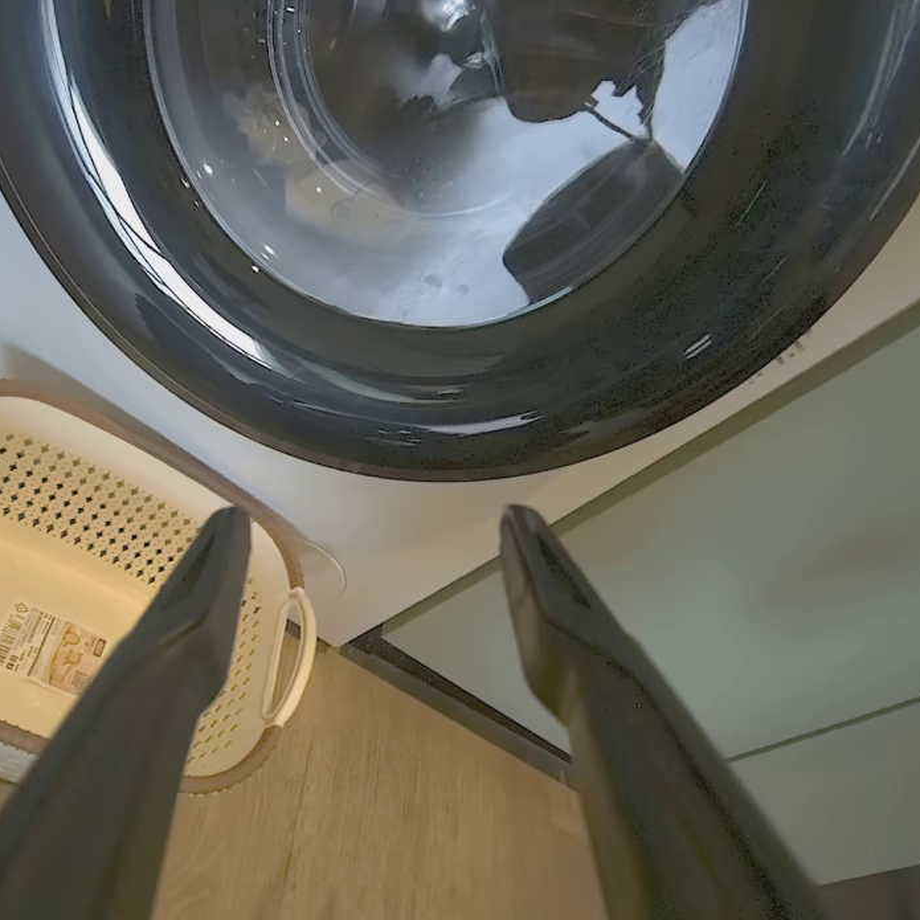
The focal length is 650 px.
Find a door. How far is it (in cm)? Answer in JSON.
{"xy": [458, 411], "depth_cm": 41.6}
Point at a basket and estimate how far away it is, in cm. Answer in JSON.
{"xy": [61, 482], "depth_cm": 53.2}
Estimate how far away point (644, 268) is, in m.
0.36
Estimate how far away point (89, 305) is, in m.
0.41
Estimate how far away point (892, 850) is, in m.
0.82
